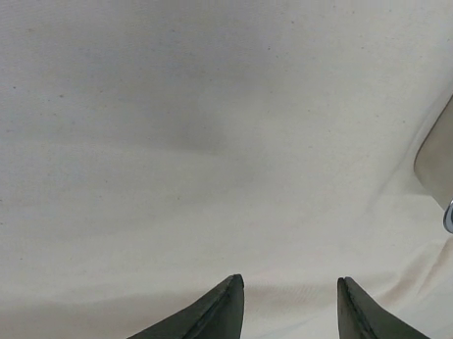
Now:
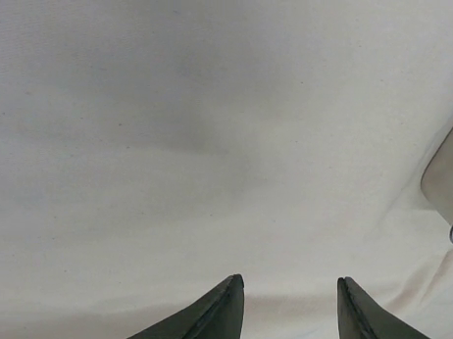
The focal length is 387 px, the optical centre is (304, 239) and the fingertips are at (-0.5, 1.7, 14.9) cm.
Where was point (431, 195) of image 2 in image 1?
[425, 178]
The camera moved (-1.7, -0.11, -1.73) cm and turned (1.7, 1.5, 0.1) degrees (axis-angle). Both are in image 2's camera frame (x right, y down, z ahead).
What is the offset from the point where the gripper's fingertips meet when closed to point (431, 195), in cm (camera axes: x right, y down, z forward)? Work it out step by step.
In image 1: (425, 178)
Lens distortion: small
Without the rotation = (425, 178) rotated by (-1.7, -1.5, -0.1) degrees = (413, 190)
Parallax in x = 413 - 431 = -18 px
Pixels from centre = 413 - 304 = 109 px
Depth = (focal length * move right - pixels from centre * move ahead) / parallax = (387 * (-1.7) - 109 * (-1.73)) / (-18) = (-657.9 - (-188.57)) / (-18) = -469.33 / (-18) = 26.1 cm
Right of the camera = (x - centre x) * depth / focal length = (431 - 304) * 26.1 / 387 = 8.6 cm
Down from the camera = (y - centre y) * depth / focal length = (195 - 239) * 26.1 / 387 = -3.0 cm
From the fingertips = (right, down, depth) - fingertips = (8.6, -3.0, 26.1) - (-0.5, 1.7, 14.9) = (9.1, -4.7, 11.2) cm
Between the fingers? no
